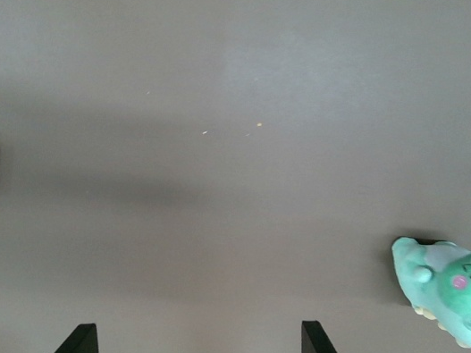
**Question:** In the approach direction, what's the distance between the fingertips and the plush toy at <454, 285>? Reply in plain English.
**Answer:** Along the tool axis, the plush toy at <454, 285> sits beyond the tool tip by 252 mm.

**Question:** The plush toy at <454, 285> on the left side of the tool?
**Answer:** no

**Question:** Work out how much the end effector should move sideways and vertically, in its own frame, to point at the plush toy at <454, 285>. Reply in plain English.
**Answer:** The sideways and vertical offset from the gripper's axis to the plush toy at <454, 285> is 301 mm right and 74 mm down.

